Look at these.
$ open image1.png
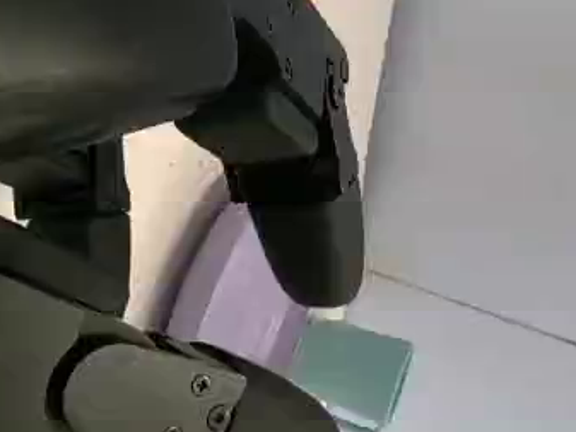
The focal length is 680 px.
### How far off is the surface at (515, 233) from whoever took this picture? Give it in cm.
about 61.1 cm

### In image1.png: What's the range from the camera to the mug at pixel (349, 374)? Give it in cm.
about 57.0 cm

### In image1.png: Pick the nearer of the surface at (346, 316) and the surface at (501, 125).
the surface at (501, 125)

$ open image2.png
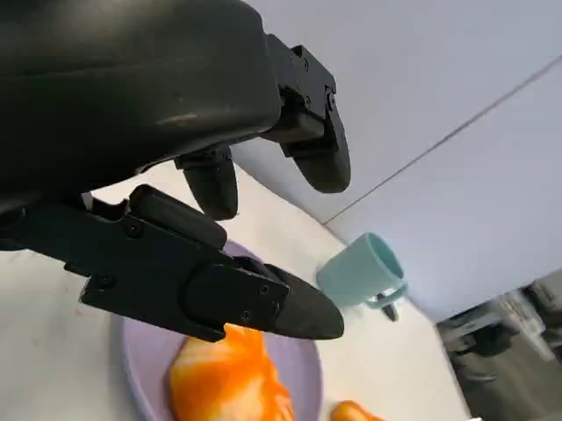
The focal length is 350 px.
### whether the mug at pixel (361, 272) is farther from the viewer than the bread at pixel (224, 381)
yep

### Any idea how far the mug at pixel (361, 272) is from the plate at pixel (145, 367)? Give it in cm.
about 27.7 cm

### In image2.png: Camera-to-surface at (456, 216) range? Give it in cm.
about 55.8 cm

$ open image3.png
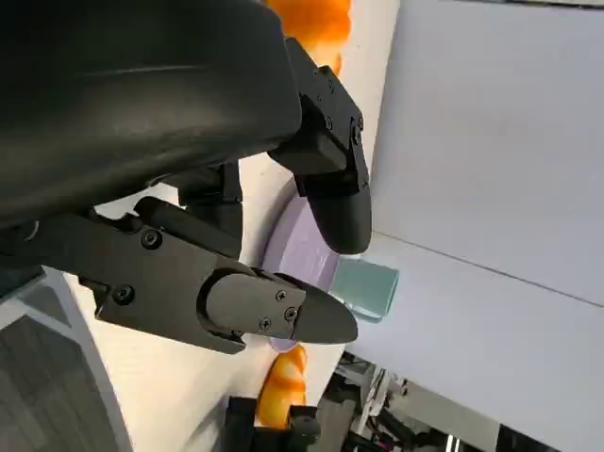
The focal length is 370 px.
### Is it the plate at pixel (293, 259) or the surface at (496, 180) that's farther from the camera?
the surface at (496, 180)

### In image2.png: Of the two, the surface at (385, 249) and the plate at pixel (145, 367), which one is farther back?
the surface at (385, 249)

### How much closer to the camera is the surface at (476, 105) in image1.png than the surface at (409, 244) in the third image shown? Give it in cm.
10.4 cm

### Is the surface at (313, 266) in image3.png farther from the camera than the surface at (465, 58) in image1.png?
nope

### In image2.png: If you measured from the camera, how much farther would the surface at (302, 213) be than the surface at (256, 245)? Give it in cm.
about 14.7 cm

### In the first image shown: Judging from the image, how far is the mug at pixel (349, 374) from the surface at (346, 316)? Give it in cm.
about 18.3 cm

